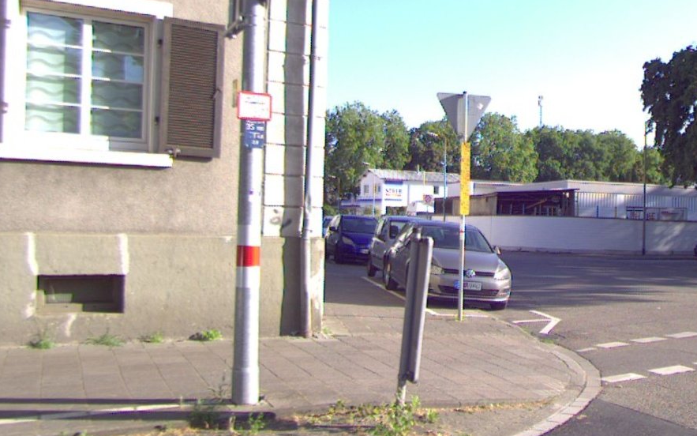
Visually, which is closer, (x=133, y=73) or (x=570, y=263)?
(x=133, y=73)

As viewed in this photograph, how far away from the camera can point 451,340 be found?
9285 millimetres

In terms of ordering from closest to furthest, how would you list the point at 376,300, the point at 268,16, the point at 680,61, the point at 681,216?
the point at 268,16 → the point at 376,300 → the point at 680,61 → the point at 681,216

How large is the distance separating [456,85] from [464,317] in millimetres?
3251

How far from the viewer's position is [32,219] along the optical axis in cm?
872

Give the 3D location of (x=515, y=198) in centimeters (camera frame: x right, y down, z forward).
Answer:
(942, -107, 4306)

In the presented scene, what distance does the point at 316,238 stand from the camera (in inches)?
378

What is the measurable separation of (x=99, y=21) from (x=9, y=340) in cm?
332

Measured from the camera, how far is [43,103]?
898 cm

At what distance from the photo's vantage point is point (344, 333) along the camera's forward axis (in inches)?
366

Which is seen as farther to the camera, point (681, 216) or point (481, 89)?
point (681, 216)

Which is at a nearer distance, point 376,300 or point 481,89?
point 481,89

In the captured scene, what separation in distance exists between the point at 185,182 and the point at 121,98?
1.12m

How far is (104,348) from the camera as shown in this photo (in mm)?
8139

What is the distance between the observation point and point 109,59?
30.1 feet

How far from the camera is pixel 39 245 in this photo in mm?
8698

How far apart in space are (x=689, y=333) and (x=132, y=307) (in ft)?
22.1

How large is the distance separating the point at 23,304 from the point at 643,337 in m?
7.05

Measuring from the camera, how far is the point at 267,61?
9.40 meters

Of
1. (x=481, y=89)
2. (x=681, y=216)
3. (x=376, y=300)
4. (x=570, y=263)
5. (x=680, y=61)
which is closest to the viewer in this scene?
(x=481, y=89)

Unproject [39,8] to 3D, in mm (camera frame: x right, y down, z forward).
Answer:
(-3113, -2097, 8890)

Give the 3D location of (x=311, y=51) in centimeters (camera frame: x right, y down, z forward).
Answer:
(-40, -190, 954)

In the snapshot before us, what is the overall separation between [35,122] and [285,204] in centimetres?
266
